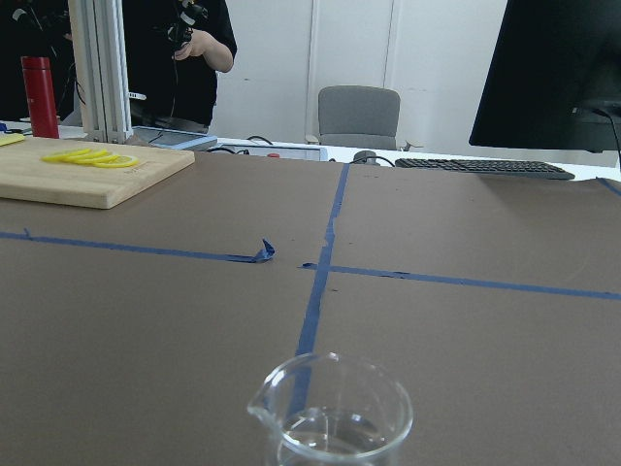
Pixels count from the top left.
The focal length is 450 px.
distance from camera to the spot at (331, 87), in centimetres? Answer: Approximately 232.9cm.
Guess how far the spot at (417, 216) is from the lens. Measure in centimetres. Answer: It's roughly 51.4cm from the lens.
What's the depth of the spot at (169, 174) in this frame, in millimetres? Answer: Approximately 604mm.
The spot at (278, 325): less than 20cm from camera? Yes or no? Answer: no
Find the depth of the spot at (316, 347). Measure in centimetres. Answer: Around 27.7cm.
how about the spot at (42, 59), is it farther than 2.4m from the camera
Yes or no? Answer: no
